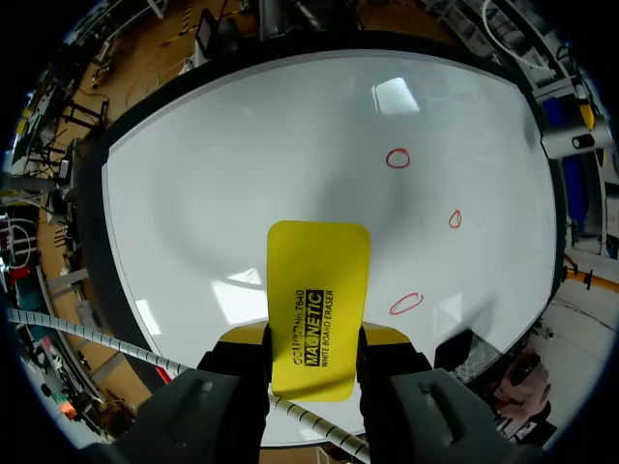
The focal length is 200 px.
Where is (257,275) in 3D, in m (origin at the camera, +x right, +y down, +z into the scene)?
(-0.057, 0.038, 0.196)

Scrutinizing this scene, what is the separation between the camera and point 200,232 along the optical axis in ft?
0.62

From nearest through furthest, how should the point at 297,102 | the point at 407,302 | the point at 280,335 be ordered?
the point at 280,335, the point at 297,102, the point at 407,302

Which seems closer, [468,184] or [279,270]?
[279,270]

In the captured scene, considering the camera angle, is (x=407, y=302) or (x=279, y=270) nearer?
(x=279, y=270)

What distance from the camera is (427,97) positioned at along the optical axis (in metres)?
0.19

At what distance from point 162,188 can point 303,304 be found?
0.21 metres

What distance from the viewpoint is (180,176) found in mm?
181

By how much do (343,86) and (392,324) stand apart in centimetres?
28.0

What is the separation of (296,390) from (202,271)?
159 mm

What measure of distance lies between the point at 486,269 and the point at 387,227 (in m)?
0.18

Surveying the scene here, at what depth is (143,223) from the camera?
181 millimetres

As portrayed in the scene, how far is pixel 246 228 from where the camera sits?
191 millimetres

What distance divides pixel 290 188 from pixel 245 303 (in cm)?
12.7

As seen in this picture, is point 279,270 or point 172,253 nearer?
point 279,270

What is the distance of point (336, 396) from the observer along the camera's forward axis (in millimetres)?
86

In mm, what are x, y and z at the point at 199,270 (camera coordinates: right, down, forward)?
(-123, 36, 192)

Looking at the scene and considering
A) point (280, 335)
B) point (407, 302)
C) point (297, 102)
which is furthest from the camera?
point (407, 302)

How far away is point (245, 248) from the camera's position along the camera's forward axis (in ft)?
0.63

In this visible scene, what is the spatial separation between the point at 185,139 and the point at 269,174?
0.11 m

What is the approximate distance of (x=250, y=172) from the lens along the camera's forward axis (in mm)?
187

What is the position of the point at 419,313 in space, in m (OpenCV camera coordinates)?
(0.128, 0.094, 0.213)

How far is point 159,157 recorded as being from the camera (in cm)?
17.6
